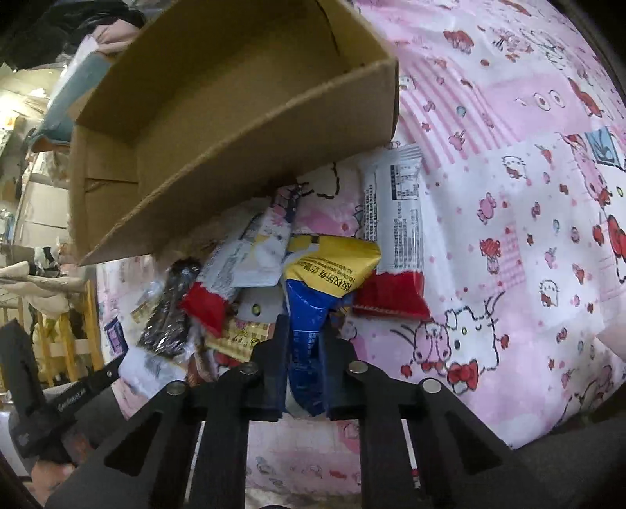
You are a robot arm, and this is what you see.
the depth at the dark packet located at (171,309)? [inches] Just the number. 7.1
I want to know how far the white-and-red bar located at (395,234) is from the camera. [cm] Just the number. 12.5
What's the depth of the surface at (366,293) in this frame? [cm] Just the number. 13.0
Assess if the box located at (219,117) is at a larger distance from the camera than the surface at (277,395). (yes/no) Yes.
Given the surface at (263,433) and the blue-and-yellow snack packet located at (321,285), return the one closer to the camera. blue-and-yellow snack packet located at (321,285)
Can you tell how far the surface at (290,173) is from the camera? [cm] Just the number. 15.9
